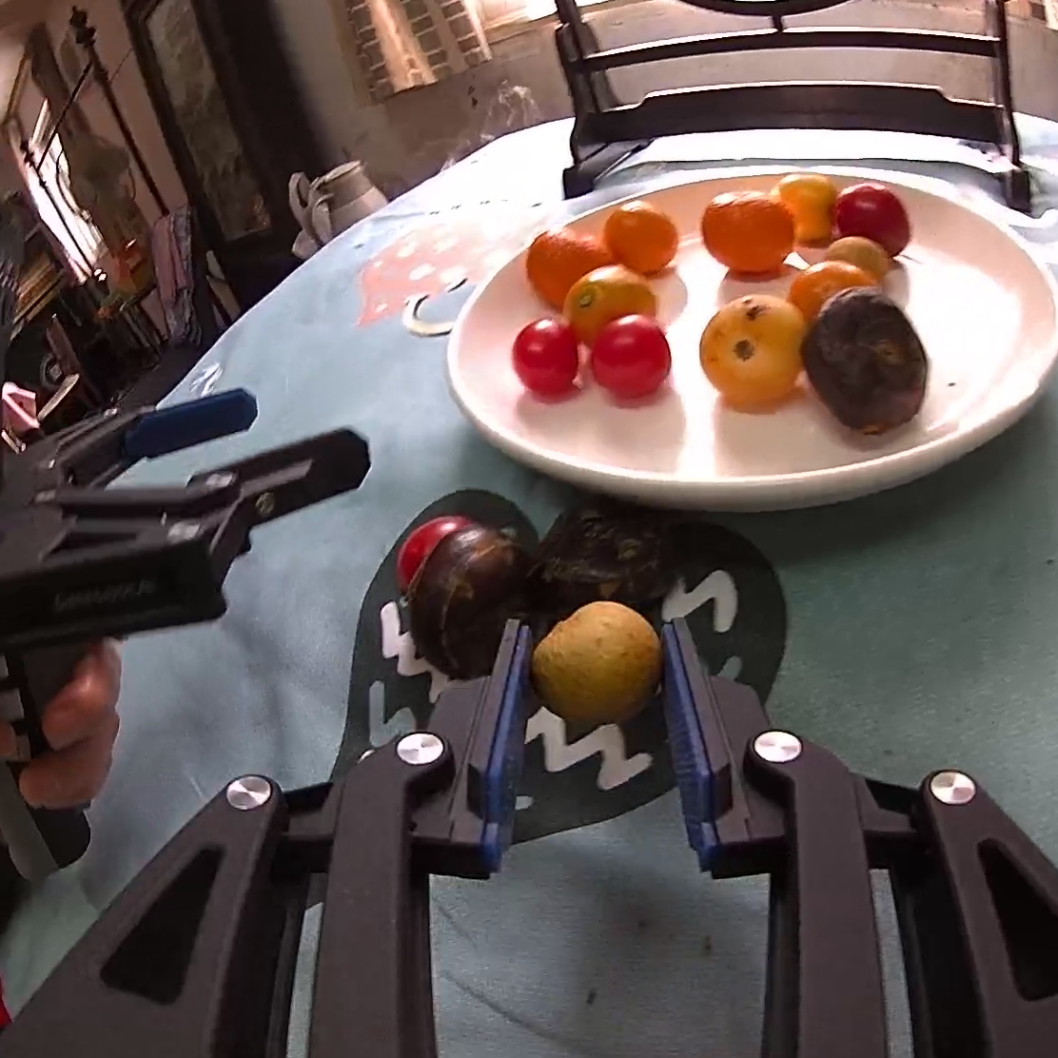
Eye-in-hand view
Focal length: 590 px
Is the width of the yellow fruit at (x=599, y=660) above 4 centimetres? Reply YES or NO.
NO
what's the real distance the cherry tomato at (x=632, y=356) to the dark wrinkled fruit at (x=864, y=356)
8.1 centimetres
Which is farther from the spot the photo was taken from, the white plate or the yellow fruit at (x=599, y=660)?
the white plate
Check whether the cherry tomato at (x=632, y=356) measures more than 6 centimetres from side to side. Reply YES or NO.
NO
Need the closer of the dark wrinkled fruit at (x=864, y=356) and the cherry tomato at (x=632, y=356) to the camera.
the dark wrinkled fruit
